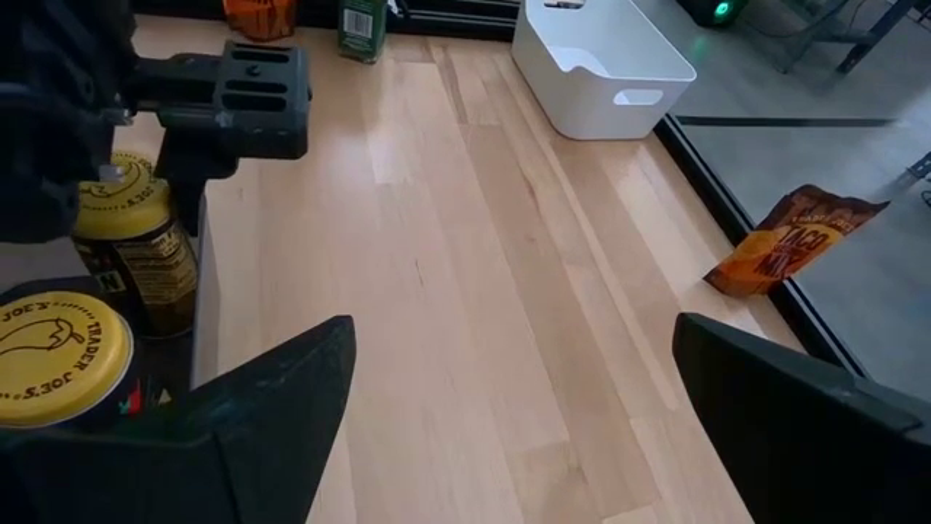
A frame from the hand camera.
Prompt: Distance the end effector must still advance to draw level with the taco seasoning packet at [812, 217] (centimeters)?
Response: Close to 24.3 cm.

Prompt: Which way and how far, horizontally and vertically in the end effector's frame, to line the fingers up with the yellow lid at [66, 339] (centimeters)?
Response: Move the gripper 15.6 cm left and 3.1 cm down.

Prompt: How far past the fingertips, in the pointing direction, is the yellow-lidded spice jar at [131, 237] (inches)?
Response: 4.3 in more.

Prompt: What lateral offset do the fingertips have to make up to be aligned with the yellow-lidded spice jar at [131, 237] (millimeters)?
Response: 164 mm left, approximately.

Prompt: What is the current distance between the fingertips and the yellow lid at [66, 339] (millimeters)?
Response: About 167 mm.

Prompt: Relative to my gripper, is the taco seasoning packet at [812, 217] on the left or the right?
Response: right

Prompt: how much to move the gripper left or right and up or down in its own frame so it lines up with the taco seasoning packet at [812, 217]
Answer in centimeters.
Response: Move 25.0 cm right and 3.8 cm down.

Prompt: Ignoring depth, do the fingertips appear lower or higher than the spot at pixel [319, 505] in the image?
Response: In the image, the fingertips appear higher than the spot at pixel [319, 505].

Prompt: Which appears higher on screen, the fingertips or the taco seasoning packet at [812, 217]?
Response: The taco seasoning packet at [812, 217] is higher in the 2D image.

